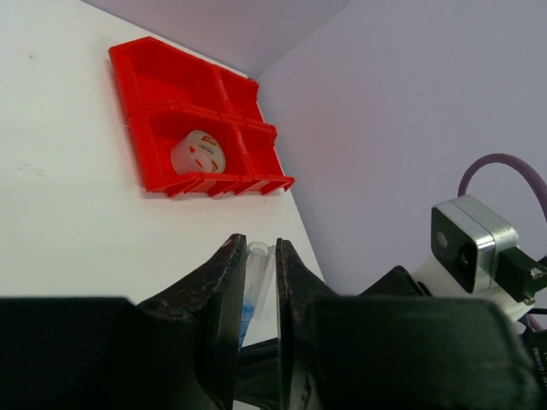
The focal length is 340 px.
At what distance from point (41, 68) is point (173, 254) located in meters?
0.302

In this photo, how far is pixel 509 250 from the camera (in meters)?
0.166

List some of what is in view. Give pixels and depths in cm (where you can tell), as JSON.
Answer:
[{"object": "pen", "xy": [254, 283]}, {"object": "tape roll", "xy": [198, 154], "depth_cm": 58.6}]

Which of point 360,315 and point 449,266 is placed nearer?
point 360,315

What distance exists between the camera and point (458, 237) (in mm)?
178

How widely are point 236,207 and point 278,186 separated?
108 mm

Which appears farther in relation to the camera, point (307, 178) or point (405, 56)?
point (307, 178)

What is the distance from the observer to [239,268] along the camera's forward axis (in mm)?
104

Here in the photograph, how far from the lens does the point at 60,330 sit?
1.27 inches

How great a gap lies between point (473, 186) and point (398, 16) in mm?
393

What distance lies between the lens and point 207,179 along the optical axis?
491mm

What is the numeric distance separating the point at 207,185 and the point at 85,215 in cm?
18.5

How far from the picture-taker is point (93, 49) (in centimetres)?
51.7

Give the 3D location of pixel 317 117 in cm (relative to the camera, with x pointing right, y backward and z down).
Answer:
(10.8, -82.6, -22.3)

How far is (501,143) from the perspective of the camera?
620mm

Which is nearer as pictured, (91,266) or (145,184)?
(91,266)

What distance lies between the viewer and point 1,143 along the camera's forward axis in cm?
36.4

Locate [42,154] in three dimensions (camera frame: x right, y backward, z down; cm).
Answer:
(-27.4, -39.4, -6.4)
